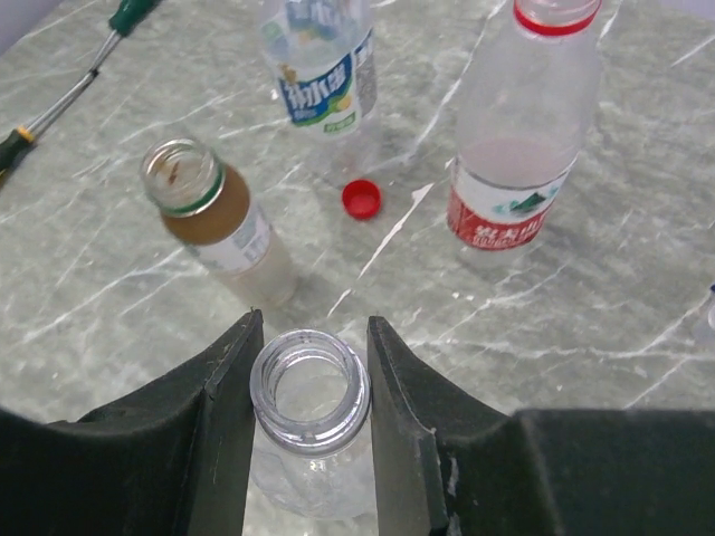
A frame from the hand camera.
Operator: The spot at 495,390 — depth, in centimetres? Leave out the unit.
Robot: 34.1
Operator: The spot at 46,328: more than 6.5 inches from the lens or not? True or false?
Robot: True.
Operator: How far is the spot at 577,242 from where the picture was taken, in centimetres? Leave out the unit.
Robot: 37.5
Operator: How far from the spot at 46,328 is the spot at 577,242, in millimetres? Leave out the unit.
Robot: 436
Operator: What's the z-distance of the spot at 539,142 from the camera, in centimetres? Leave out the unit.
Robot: 22.9
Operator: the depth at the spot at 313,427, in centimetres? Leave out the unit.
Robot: 11.8
